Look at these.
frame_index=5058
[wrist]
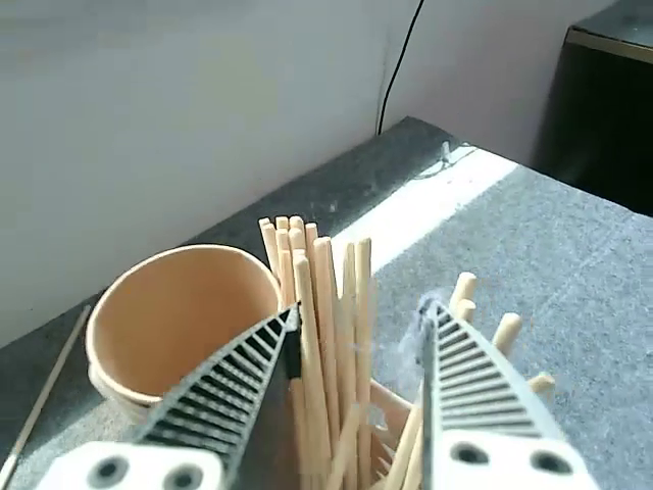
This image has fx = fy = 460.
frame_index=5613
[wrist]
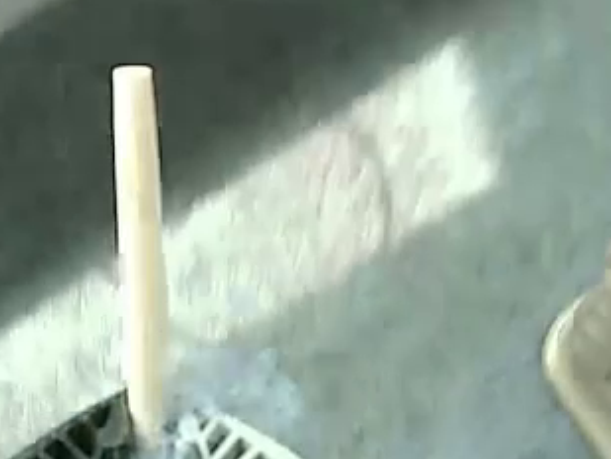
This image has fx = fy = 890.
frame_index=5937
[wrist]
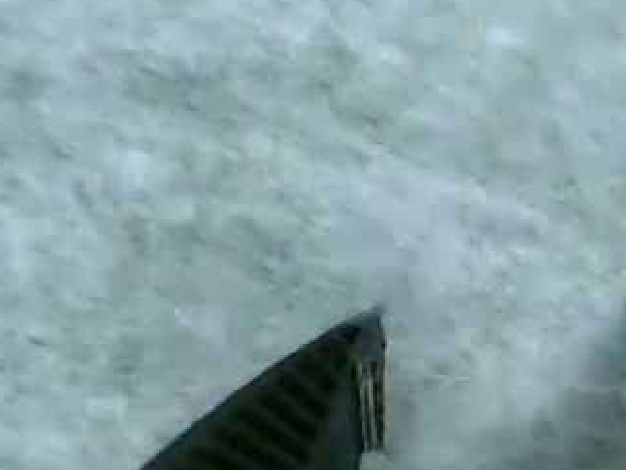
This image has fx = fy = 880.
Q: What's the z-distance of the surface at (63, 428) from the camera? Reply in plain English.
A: That's 13.5 centimeters.
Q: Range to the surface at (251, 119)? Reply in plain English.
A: Roughly 11.0 centimeters.
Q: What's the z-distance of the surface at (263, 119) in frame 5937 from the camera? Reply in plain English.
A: About 11.0 centimeters from the camera.
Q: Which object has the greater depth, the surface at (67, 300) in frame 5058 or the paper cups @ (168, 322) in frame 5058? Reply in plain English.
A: I'd go with the surface at (67, 300) in frame 5058.
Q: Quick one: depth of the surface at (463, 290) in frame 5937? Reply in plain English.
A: Looks like 11.7 centimeters.
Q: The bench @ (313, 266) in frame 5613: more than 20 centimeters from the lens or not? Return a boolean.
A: true
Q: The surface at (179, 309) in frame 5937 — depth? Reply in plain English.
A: 12.4 centimeters or so.
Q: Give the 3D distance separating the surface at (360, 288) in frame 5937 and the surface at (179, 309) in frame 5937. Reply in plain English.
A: ~2.5 centimeters
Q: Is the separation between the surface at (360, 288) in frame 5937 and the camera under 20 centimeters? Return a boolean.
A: true
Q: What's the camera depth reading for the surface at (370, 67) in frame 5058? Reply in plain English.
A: I'd estimate 56.4 centimeters.
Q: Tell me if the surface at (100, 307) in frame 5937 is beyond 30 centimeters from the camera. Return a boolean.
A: false
